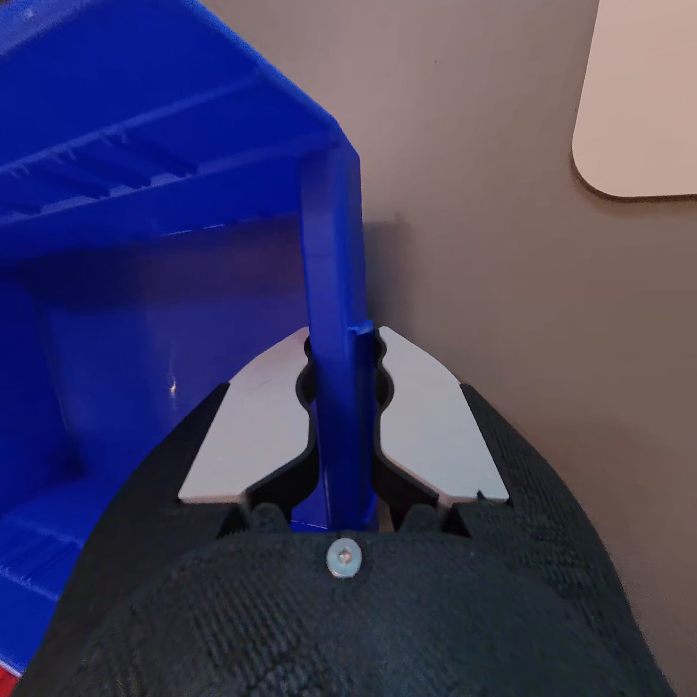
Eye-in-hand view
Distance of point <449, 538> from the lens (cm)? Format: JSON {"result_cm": 5.2}
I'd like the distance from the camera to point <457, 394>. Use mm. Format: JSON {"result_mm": 91}
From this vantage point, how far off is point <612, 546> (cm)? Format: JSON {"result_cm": 13.5}
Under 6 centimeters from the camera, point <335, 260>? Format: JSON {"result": false}
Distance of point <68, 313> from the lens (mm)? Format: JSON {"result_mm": 223}
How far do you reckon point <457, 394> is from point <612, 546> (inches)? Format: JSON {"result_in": 4.8}
